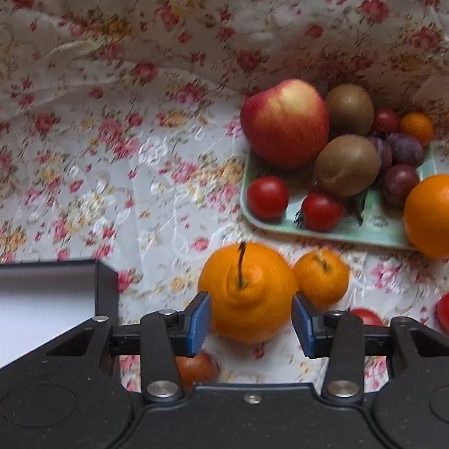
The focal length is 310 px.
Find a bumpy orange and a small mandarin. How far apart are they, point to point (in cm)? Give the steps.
Bumpy orange: at (247, 292), depth ≈ 16.8 cm
Small mandarin: at (320, 271), depth ≈ 20.7 cm
Difference in the image plane ≈ 5.0 cm
Depth difference = 20.7 − 16.8 = 3.9 cm
Total distance = √(difference in the image plane² + depth difference²) = √(5.0² + 3.9²) = 6.3 cm
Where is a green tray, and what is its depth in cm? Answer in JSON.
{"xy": [333, 234], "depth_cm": 25.0}
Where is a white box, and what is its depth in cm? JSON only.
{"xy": [5, 308], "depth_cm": 22.0}
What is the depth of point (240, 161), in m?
0.28
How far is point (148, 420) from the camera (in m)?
0.05
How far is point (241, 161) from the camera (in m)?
0.28
